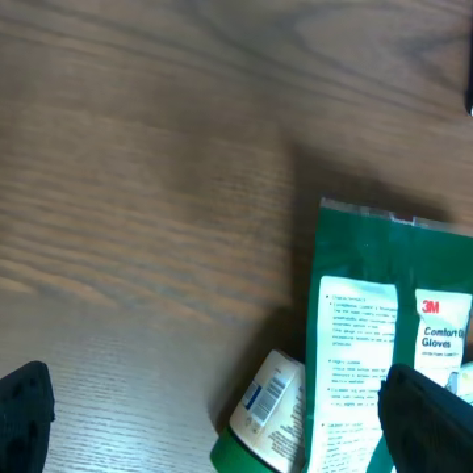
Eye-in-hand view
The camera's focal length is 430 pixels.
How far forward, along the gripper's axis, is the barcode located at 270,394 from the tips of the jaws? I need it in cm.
approx. 12.1 cm
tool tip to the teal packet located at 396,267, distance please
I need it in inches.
approx. 8.0 in
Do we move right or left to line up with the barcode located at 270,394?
right
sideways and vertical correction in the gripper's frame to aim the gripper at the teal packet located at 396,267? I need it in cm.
right: 11.3 cm, then down: 6.0 cm
